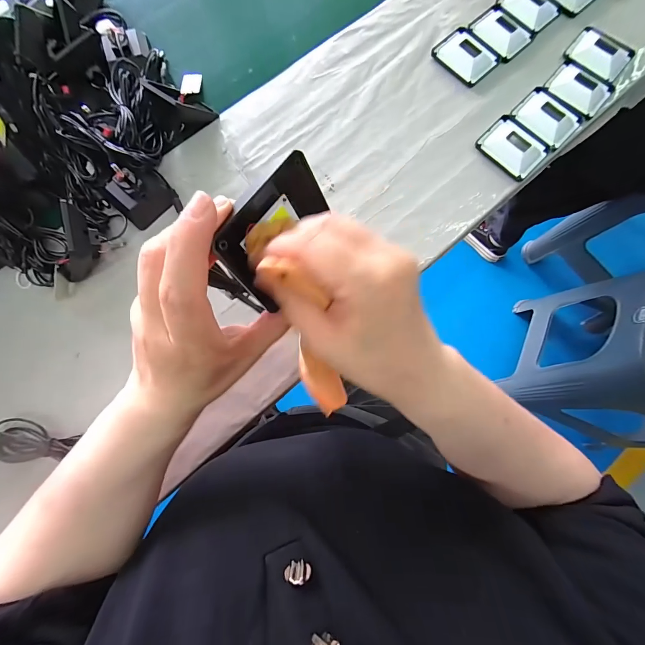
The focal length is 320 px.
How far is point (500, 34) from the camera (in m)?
0.448
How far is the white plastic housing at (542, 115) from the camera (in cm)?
42.5
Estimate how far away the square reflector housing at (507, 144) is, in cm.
41.8
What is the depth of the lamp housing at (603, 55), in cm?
44.6
